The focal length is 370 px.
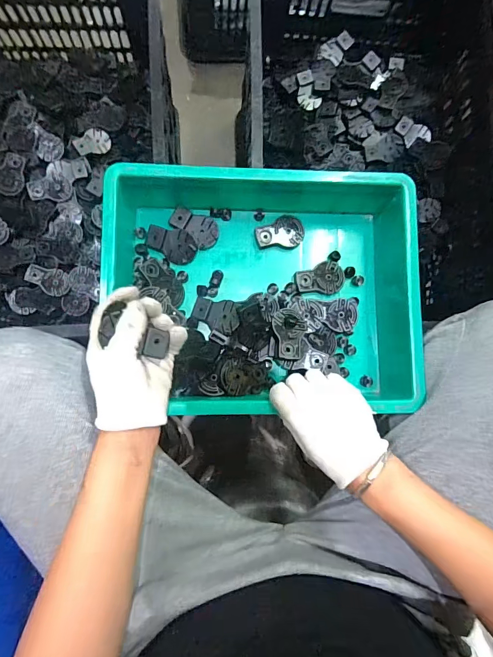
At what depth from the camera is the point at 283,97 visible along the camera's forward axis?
630 millimetres

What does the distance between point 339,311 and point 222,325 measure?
0.15 m

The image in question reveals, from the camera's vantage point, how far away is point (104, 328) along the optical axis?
1.089 ft

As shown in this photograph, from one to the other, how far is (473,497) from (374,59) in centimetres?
66.8

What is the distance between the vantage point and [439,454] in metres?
0.36

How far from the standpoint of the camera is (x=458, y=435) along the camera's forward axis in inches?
13.83

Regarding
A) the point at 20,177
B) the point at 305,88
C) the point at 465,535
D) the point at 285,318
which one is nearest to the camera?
the point at 465,535

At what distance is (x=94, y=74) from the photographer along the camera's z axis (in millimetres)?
628

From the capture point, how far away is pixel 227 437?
2.431 feet

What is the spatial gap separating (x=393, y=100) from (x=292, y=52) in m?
0.19

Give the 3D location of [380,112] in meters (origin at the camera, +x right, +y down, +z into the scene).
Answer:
(0.224, -0.360, 0.614)

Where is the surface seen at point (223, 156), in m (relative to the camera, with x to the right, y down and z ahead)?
(-0.050, -0.372, 0.795)

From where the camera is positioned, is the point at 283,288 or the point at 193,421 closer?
the point at 283,288

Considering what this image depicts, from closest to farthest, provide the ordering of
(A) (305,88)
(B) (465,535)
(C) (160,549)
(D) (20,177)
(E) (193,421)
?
1. (B) (465,535)
2. (C) (160,549)
3. (D) (20,177)
4. (A) (305,88)
5. (E) (193,421)

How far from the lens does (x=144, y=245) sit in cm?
45.4

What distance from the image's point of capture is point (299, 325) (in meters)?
0.45

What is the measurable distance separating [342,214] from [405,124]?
0.27 metres

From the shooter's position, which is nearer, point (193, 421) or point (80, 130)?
point (80, 130)

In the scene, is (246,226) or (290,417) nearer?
(290,417)

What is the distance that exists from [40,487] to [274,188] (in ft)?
1.32

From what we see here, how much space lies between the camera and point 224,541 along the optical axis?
0.42 m

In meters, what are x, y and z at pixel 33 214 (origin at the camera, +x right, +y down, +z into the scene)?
(-0.325, -0.174, 0.562)

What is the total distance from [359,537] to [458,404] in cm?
18.2
